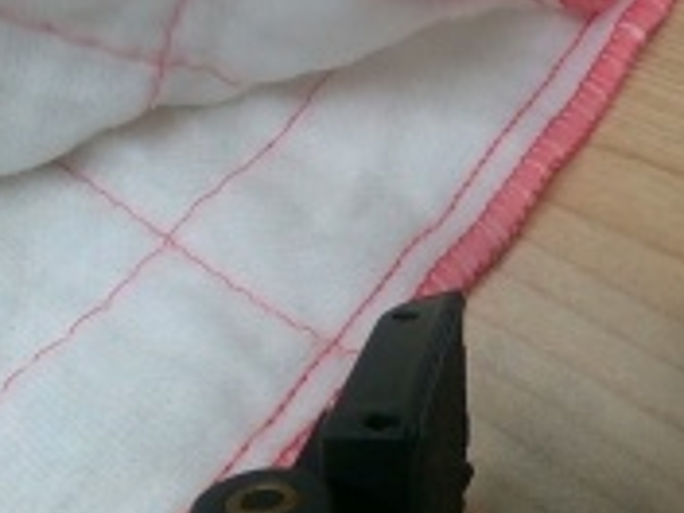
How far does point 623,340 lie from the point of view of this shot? That's 120 millimetres.
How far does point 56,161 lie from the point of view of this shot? That's 165 millimetres.
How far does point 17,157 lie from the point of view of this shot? That's 161 millimetres.
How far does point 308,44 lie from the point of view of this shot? That's 154 millimetres.
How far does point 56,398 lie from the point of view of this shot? That's 137 millimetres.
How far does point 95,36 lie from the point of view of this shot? That's 151 millimetres.
